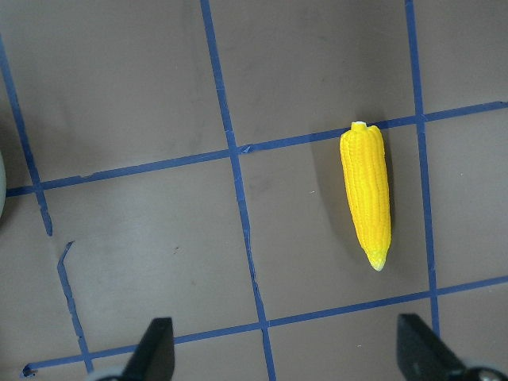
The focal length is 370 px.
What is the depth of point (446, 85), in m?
0.46
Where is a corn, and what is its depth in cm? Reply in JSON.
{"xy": [362, 150], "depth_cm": 42.3}
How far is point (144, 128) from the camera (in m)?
0.45
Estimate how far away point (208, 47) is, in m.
0.44
